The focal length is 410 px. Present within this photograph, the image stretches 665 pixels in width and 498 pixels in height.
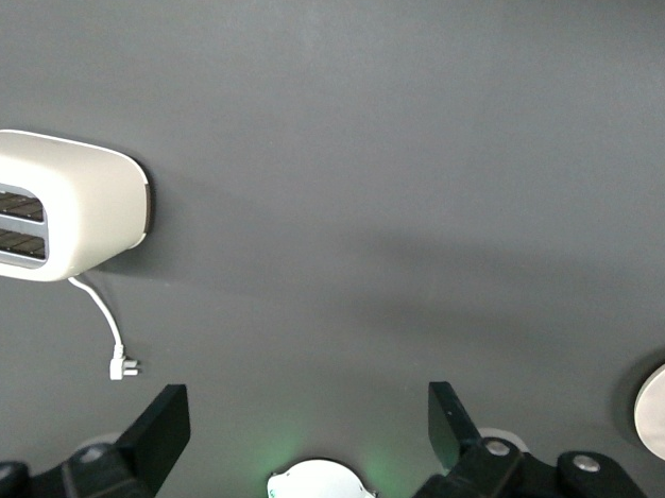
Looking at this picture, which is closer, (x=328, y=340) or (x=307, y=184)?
(x=307, y=184)

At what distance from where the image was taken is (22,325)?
0.658m

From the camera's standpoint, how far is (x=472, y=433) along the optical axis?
116 millimetres

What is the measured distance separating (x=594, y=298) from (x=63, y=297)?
0.778 m

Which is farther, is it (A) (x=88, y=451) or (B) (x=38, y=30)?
(B) (x=38, y=30)

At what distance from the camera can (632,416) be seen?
605 millimetres

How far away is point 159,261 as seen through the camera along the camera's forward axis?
23.59 inches

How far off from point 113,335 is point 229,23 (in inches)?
19.19

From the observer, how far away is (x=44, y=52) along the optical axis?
20.62 inches

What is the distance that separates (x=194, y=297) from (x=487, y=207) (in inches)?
16.98

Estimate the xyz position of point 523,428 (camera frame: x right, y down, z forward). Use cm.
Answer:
(29.6, 27.9, 62.8)

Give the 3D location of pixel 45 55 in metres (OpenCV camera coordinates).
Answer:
(-0.365, -0.246, 0.525)

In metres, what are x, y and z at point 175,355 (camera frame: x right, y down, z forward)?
(-0.248, 0.168, 0.648)

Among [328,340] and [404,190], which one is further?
[328,340]

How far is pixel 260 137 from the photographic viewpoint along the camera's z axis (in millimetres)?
530

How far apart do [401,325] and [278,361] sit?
0.196 metres

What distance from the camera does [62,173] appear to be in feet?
1.361

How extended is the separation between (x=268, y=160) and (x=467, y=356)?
15.62 inches

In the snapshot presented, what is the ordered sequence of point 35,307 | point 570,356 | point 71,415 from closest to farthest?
point 570,356
point 35,307
point 71,415

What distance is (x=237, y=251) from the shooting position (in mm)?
582

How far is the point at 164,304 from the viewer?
62.0 centimetres

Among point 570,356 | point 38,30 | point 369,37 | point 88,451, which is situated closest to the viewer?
point 88,451

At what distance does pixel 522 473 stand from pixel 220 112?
0.520 metres
